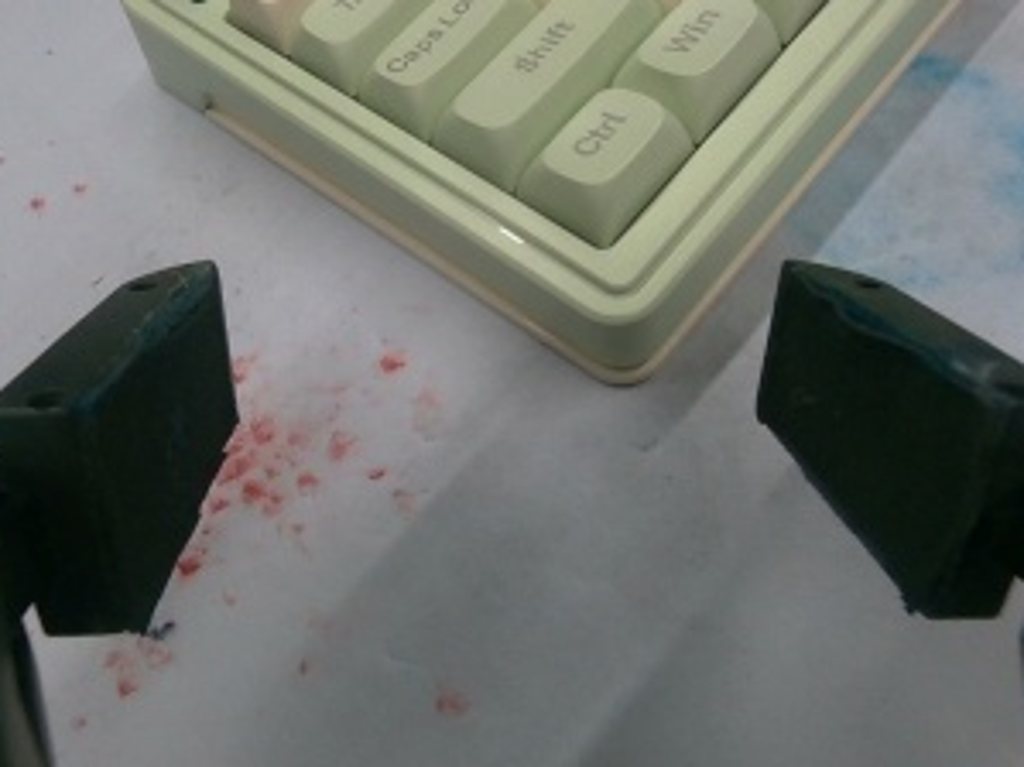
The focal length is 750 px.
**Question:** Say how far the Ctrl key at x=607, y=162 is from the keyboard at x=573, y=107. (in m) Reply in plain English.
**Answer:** Somewhere around 0.016 metres.

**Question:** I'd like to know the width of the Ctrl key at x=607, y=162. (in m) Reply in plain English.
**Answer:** I'd estimate 0.022 metres.

